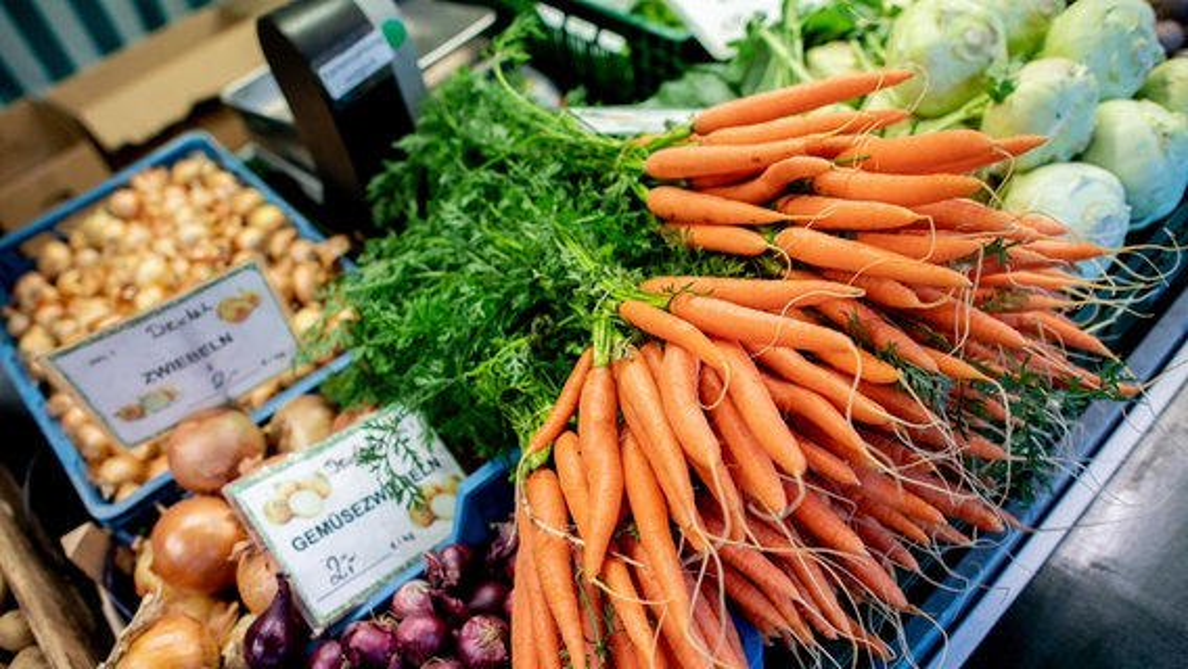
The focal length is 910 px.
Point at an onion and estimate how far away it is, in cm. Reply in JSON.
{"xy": [212, 448], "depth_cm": 73.3}
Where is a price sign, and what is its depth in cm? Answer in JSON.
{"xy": [180, 356], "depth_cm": 75.3}
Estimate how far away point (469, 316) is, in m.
0.650
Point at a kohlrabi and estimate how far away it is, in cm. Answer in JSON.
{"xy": [1074, 203], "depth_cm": 71.7}
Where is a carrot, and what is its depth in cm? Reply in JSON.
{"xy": [795, 99], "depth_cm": 70.7}
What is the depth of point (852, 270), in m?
0.606
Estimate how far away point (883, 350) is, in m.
0.582
